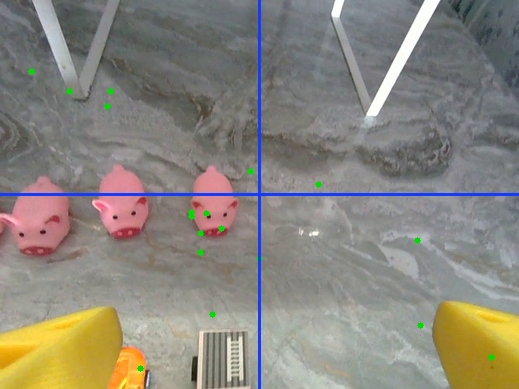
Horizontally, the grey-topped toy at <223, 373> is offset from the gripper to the left.
